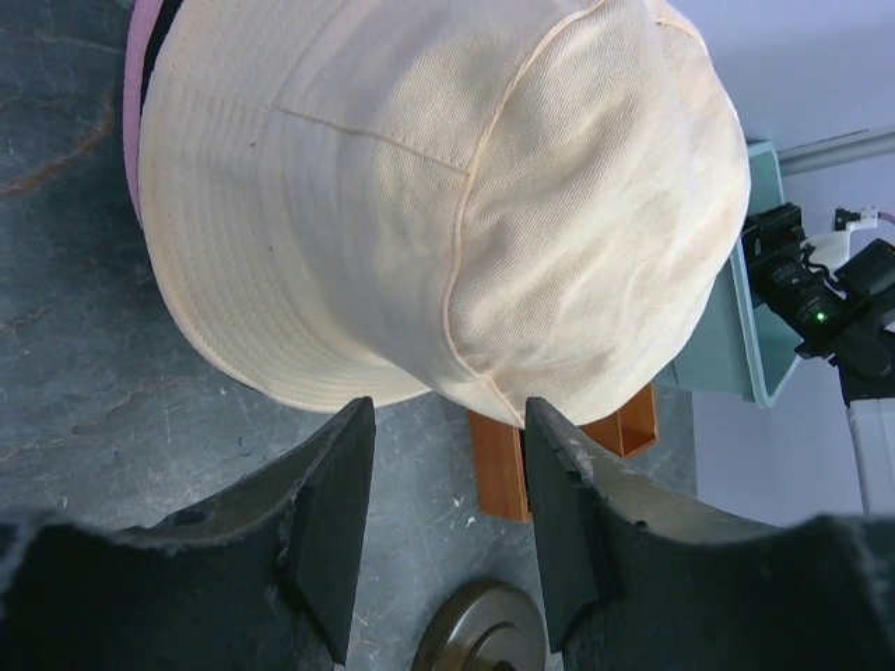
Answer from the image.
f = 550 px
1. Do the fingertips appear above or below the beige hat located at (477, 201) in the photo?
In the photo, the fingertips are below the beige hat located at (477, 201).
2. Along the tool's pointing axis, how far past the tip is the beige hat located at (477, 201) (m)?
Looking down the gripper's axis, the fingertips are behind the beige hat located at (477, 201) by 0.047 metres.
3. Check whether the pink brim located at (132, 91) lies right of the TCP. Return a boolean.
False
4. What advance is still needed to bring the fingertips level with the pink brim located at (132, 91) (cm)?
The remaining forward travel before the fingers are even with the pink brim located at (132, 91) is 13.6 centimetres.
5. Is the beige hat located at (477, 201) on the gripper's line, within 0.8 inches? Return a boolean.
False
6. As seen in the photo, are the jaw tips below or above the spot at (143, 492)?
In the photo, the jaw tips are above the spot at (143, 492).
